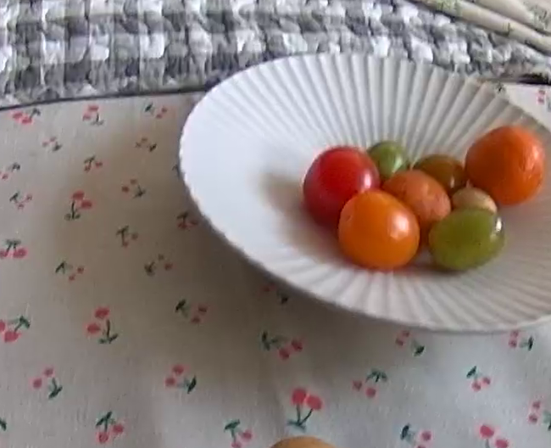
Depth reading at the surface at (x=114, y=3) in millimetres? A rough figure will do. Number only. Answer: 390
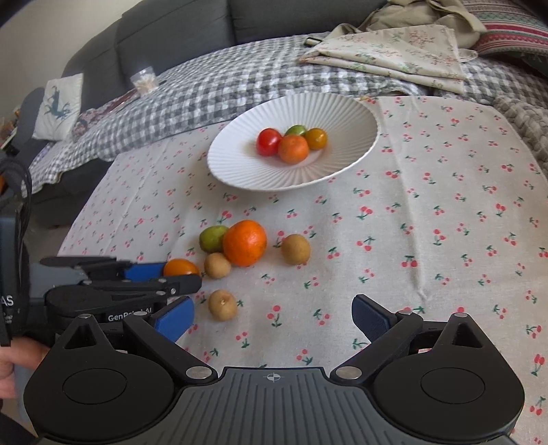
Depth reading at the surface at (x=335, y=324) in millimetres? A rough figure will do. Number only. Answer: 186
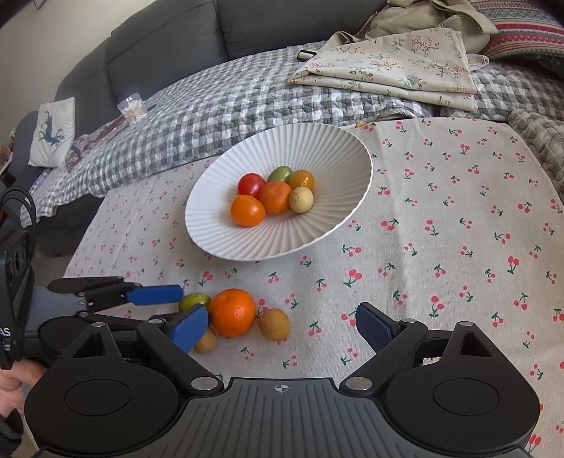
Depth reading at the surface at (x=401, y=271) in millimetres? A rough figure will do. Number only. Answer: 212
